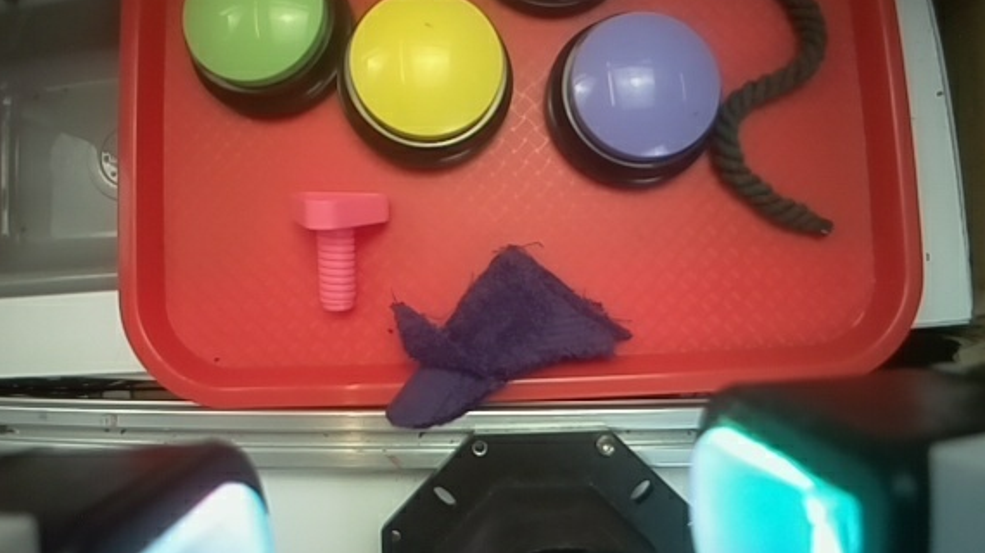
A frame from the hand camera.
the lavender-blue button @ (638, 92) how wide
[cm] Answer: Somewhere near 7.6 centimeters.
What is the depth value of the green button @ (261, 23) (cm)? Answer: I'd say 26.8 centimeters.
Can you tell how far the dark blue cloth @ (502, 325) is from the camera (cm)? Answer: 27.2 centimeters, roughly.
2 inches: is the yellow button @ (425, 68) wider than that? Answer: Yes.
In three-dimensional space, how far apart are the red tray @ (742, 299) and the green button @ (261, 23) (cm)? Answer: About 27.8 centimeters.
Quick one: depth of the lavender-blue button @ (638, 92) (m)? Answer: The camera is 0.267 meters from the lavender-blue button @ (638, 92).
